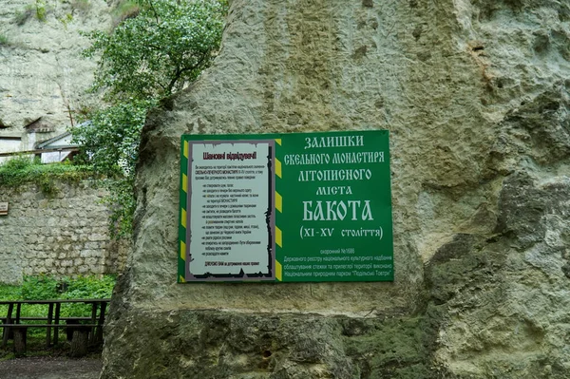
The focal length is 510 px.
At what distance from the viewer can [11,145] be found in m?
23.0

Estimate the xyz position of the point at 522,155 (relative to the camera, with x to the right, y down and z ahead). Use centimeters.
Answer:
(118, -17, 255)

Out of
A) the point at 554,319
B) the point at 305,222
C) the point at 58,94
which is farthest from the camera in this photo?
the point at 58,94

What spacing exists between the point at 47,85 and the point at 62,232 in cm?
1292

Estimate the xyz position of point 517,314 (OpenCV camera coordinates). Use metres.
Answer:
(1.05, 0.57, 2.32)

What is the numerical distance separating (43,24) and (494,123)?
2664 centimetres

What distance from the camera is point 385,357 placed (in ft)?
7.90

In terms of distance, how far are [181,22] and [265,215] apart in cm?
729

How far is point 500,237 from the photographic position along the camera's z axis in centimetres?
245

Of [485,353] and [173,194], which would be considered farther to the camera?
[173,194]

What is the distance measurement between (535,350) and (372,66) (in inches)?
63.9

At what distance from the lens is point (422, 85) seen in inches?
108

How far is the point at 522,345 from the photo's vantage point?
7.61ft

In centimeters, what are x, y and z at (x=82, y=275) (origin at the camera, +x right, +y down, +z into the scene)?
(-530, 226, 1340)

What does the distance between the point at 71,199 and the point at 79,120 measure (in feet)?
12.5

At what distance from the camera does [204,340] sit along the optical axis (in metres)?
2.56

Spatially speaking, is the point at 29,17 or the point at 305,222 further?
the point at 29,17

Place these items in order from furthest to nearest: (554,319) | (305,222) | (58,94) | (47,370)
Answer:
1. (58,94)
2. (47,370)
3. (305,222)
4. (554,319)

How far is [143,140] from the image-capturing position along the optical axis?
2.98 metres

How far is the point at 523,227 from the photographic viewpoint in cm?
241

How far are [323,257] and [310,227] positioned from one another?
17 centimetres

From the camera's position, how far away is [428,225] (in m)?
2.63

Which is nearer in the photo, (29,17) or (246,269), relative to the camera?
(246,269)
